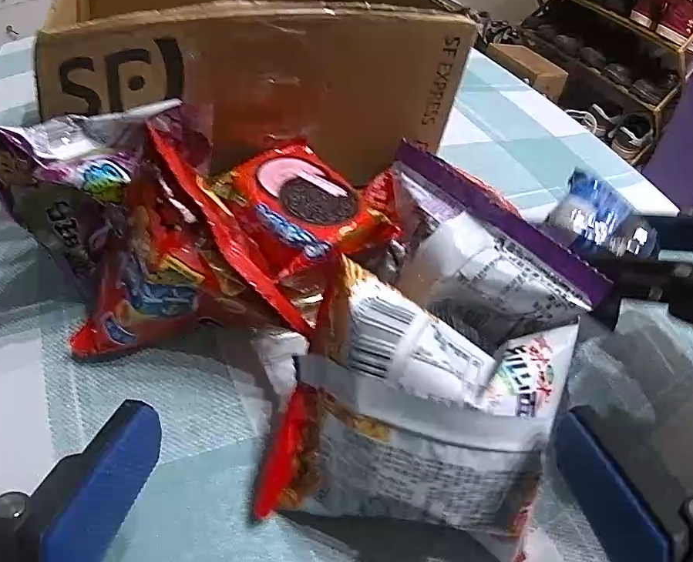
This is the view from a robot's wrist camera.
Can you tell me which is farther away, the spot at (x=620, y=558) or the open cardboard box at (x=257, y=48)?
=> open cardboard box at (x=257, y=48)
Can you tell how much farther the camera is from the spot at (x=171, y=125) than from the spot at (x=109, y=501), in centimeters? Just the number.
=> 11.9
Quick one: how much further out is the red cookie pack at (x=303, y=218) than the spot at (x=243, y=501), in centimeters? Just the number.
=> 4.1
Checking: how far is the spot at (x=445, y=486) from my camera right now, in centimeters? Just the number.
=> 14.2
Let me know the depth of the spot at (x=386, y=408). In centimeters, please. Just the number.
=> 14.4
